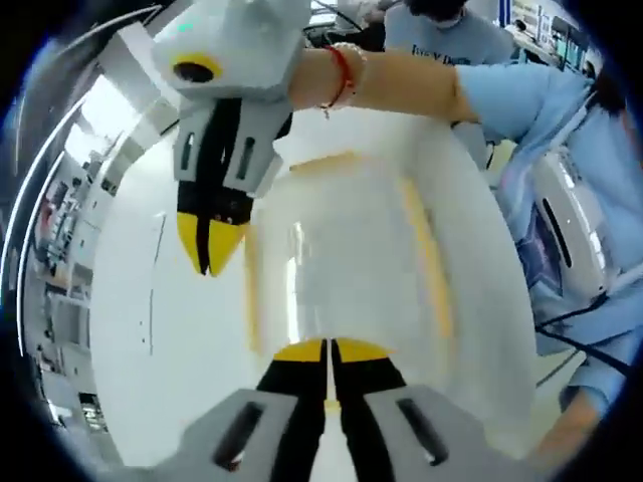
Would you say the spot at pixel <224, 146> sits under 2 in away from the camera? no
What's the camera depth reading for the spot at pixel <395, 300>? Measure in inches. 7.8
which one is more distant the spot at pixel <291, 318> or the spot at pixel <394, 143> spot at pixel <394, 143>
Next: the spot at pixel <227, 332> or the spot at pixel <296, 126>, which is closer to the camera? spot at pixel <227, 332>
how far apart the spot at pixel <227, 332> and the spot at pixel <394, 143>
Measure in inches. 13.7
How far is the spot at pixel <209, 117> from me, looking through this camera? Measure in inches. 4.2
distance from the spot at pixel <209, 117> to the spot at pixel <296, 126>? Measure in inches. 10.9
